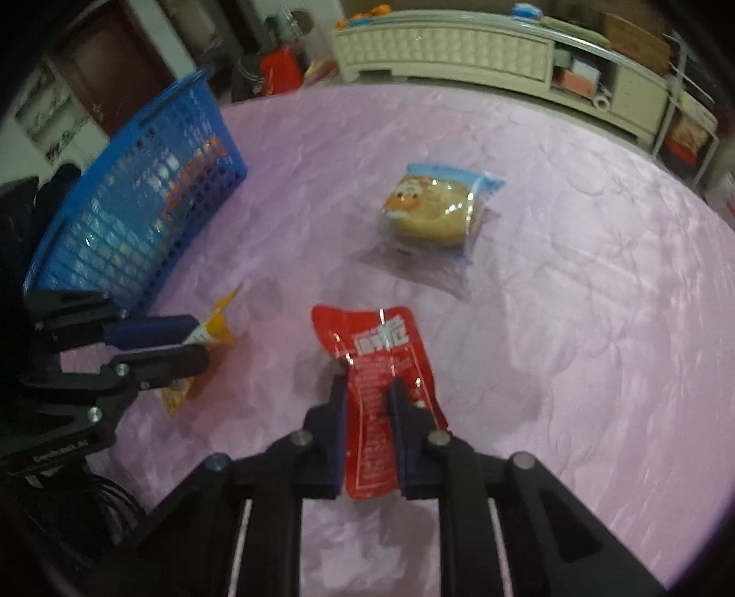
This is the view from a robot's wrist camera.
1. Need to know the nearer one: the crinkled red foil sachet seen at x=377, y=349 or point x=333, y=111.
The crinkled red foil sachet seen at x=377, y=349.
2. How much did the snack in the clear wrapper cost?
I can't tell from the photo.
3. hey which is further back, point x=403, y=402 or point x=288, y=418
Point x=288, y=418.
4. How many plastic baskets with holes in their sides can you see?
There is one plastic basket.
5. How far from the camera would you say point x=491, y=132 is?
Approximately 191 mm.
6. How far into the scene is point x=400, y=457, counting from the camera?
Approximately 76 mm.
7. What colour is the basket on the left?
It is blue.
